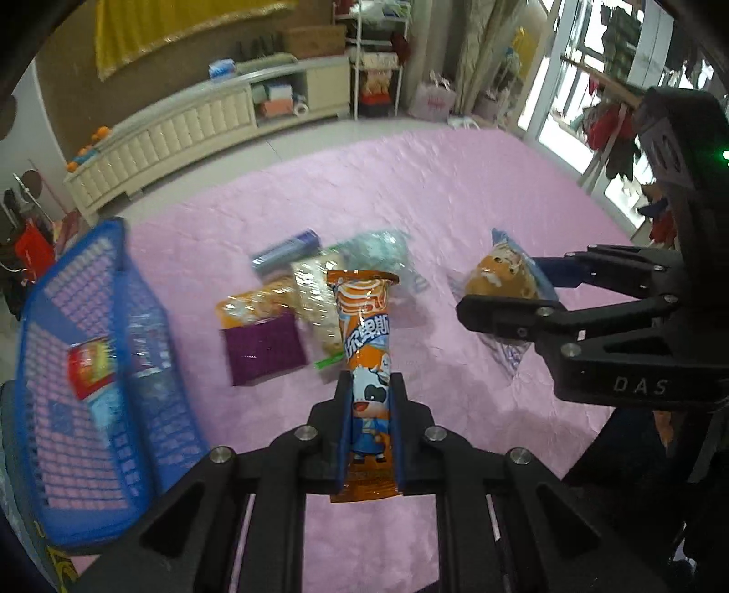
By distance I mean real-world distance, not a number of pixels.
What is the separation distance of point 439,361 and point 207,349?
0.717 ft

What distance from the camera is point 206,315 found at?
25.2 centimetres

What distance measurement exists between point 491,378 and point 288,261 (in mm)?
230

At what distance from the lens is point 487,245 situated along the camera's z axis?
1.065ft

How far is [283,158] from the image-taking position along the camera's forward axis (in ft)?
3.74

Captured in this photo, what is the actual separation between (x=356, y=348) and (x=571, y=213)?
0.51m

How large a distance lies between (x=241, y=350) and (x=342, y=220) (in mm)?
194

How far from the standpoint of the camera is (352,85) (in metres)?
1.24

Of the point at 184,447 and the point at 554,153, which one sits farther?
the point at 554,153

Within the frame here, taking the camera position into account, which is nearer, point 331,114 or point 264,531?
point 264,531

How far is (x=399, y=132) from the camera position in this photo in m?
1.34

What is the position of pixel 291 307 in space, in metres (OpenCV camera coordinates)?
(-0.073, 0.002, 0.256)

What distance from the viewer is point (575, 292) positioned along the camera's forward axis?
0.988ft

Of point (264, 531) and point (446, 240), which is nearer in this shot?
point (264, 531)

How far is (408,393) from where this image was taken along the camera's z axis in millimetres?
228

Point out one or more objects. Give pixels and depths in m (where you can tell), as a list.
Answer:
- pink quilted tabletop [455, 191]: 0.377 m
- blue-grey bar [287, 251]: 0.274 m
- clear teal bag [382, 251]
- blue mesh basket [109, 232]
- cartoon cow [371, 394]: 0.092 m
- purple packet [262, 349]: 0.227 m

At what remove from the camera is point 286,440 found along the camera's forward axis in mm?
68

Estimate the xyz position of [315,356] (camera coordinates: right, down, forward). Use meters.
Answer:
(-0.047, 0.044, 0.241)
